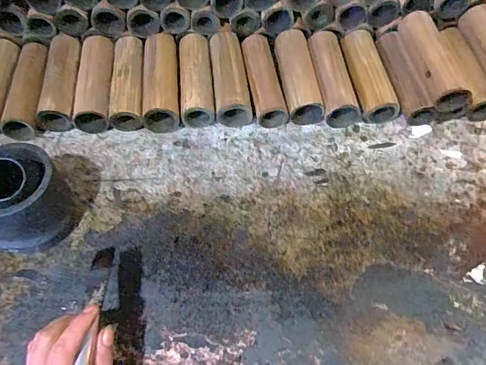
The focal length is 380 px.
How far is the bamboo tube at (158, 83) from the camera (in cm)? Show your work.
Edge pixels: (158, 33), (161, 133)
Actual span ≈ 16.2 cm
Apparent span = √((161 − 158)² + (133 − 33)²) = 100 px
Depth = focal length × actual span / apparent span = 380 × 16.2 / 100 = 61.6 cm
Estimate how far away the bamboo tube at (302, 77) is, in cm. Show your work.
Edge pixels: (285, 30), (311, 124)
Actual span ≈ 16.5 cm
Apparent span = √((311 − 285)² + (124 − 30)²) = 98 px
Depth = focal length × actual span / apparent span = 380 × 16.5 / 98 = 64.0 cm
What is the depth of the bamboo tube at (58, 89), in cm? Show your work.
Edge pixels: (64, 34), (53, 131)
Actual span ≈ 16.4 cm
Apparent span = √((64 − 53)² + (131 − 34)²) = 98 px
Depth = focal length × actual span / apparent span = 380 × 16.4 / 98 = 63.6 cm
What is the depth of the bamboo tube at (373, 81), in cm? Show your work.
Edge pixels: (354, 30), (385, 121)
Actual span ≈ 16.5 cm
Apparent span = √((385 − 354)² + (121 − 30)²) = 96 px
Depth = focal length × actual span / apparent span = 380 × 16.5 / 96 = 65.3 cm
